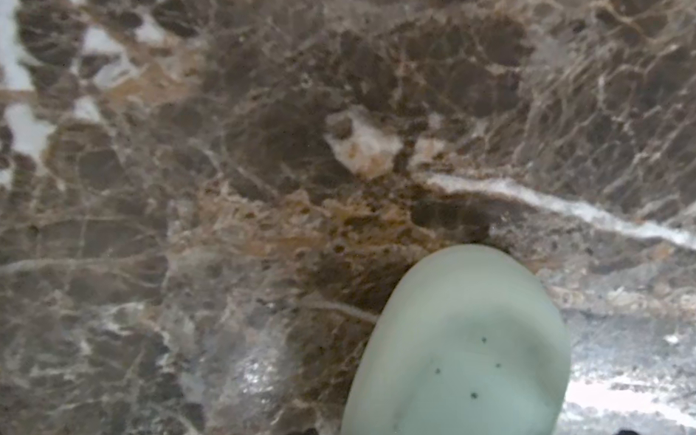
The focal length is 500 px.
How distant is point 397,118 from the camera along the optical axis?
0.11m

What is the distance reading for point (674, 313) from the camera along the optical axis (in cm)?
11.4

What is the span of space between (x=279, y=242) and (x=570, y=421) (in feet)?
0.28

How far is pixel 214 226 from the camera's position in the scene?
11.9 cm

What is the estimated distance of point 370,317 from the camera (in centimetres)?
12.1

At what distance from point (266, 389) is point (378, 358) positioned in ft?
0.12

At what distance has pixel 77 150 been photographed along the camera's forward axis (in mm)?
119

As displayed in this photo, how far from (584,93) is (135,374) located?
0.390ft

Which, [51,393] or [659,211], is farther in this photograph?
[51,393]

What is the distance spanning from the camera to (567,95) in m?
0.11

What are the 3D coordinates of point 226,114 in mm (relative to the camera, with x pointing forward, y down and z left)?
(114, -21, 25)

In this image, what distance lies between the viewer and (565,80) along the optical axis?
0.11 m

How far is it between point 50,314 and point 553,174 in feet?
0.38

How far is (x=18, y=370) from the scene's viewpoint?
129mm

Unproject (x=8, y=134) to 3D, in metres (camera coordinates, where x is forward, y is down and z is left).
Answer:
(0.119, -0.017, 0.067)

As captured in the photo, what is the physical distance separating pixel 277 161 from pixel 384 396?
5.2cm

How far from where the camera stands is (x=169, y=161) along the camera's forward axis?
117mm

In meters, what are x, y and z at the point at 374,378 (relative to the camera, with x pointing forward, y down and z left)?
(0.101, 0.029, -0.006)

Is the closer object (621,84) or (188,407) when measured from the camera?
(621,84)
